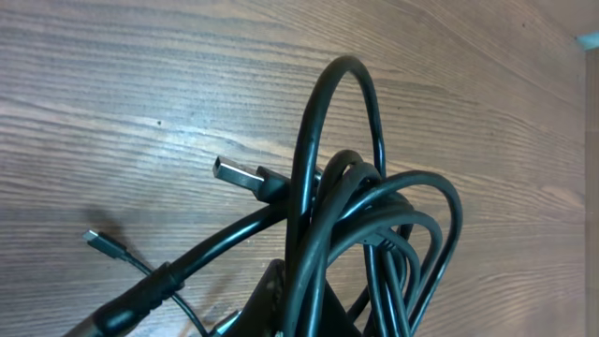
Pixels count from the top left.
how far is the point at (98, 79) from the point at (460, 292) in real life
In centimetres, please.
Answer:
52.7
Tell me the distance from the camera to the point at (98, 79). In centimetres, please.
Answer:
22.5
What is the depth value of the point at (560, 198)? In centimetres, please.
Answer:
66.8
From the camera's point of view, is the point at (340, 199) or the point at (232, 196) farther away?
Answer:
point at (232, 196)
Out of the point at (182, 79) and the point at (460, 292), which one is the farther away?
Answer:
point at (460, 292)
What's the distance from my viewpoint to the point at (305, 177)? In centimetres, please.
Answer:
8.2
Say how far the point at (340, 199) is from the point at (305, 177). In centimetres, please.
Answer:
1.1
